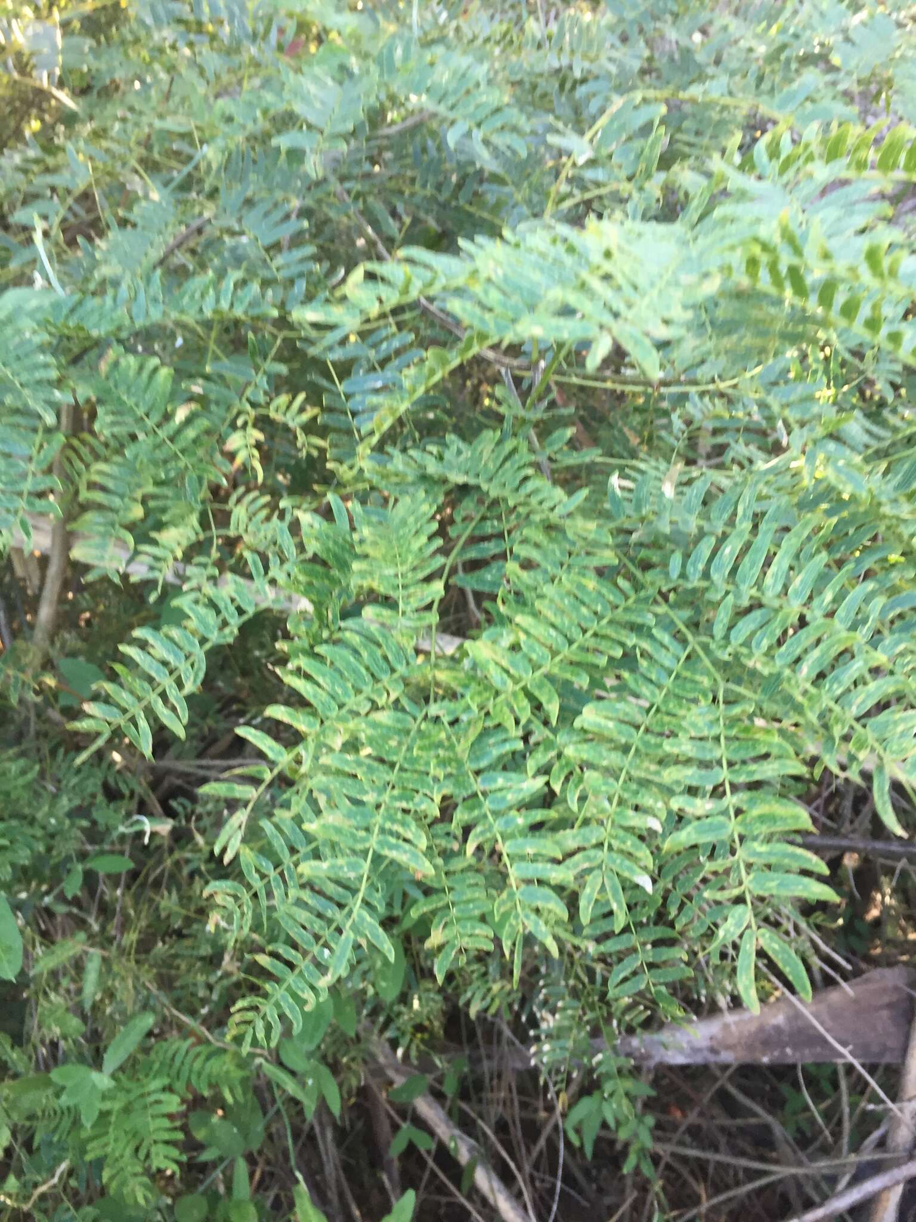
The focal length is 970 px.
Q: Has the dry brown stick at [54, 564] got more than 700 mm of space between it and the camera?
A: Yes.
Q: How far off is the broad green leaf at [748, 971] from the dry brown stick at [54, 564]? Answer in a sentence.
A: The 3D distance between the dry brown stick at [54, 564] and the broad green leaf at [748, 971] comes to 747 mm.
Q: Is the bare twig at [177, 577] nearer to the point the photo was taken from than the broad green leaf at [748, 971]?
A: No.
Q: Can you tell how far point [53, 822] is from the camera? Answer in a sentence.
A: Relative to the camera, point [53, 822] sits at a depth of 889 mm.
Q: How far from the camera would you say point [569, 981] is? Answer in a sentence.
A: Relative to the camera, point [569, 981] sits at a depth of 895 mm.
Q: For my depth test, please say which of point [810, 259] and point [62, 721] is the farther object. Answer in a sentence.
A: Measured from the camera, the farther of point [810, 259] and point [62, 721] is point [62, 721].
